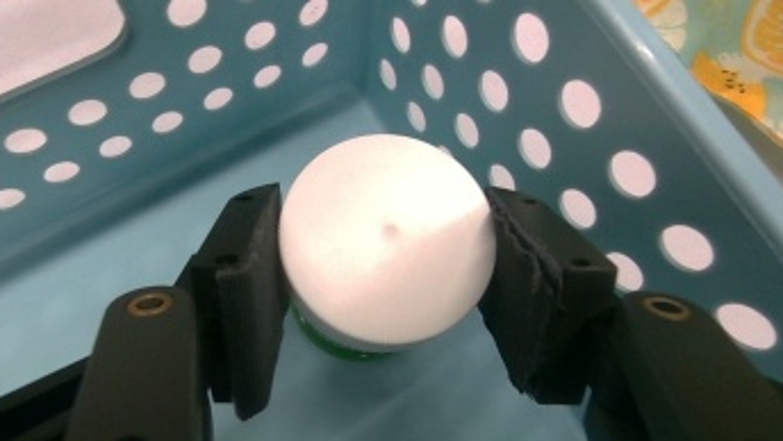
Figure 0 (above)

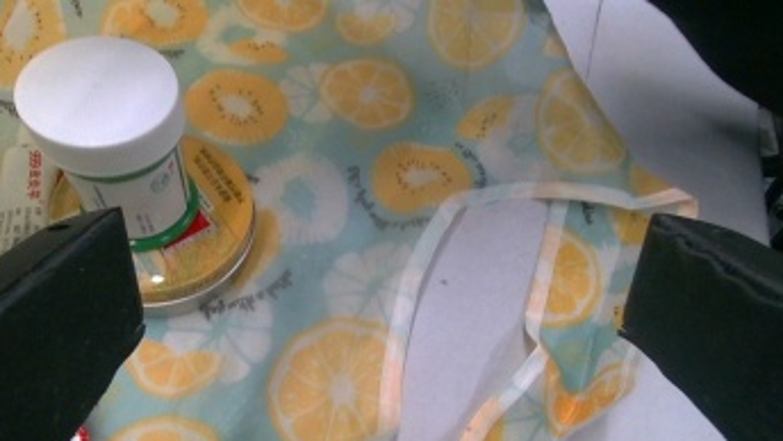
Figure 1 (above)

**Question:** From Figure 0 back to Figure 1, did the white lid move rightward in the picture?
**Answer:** No

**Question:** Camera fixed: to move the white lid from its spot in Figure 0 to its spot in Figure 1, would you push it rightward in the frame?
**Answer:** No

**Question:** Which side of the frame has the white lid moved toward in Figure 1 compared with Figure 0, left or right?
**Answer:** Left

